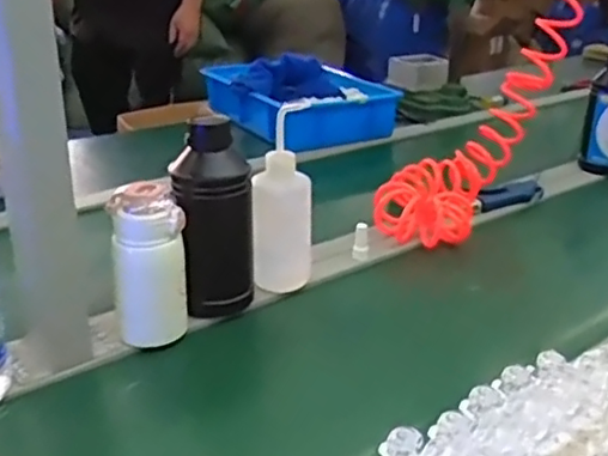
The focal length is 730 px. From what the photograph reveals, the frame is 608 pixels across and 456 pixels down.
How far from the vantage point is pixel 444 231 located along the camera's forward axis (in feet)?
3.285

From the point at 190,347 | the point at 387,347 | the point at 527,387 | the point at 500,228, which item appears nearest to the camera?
the point at 527,387

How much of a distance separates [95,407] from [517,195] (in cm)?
71.9

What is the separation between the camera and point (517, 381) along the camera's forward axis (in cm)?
60.4

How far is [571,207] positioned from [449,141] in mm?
388

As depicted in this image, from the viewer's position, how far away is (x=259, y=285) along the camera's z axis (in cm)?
88.3

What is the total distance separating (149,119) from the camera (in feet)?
7.628

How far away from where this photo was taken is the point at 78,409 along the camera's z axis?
72.3 centimetres

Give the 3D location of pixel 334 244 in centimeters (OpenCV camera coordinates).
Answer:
(4.1, 2.1, 95.4)

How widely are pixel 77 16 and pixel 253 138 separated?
133.4cm

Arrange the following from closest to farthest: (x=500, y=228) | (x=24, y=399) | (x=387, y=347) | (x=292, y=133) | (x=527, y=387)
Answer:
(x=527, y=387), (x=24, y=399), (x=387, y=347), (x=500, y=228), (x=292, y=133)

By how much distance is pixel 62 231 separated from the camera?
702 millimetres

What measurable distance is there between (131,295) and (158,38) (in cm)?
181.0

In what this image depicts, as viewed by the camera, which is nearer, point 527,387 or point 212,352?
point 527,387

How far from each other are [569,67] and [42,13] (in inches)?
80.47

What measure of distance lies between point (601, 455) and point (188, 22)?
1978 millimetres

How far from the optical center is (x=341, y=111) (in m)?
1.356

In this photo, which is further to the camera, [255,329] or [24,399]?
[255,329]

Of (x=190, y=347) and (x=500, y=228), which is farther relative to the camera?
(x=500, y=228)

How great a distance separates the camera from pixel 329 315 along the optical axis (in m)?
0.898

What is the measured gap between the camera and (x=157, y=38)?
2399 millimetres

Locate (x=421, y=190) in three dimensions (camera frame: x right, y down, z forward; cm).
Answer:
(16.9, -5.3, 102.3)

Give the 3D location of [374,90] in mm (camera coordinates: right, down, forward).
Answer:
(147, -287, 1493)
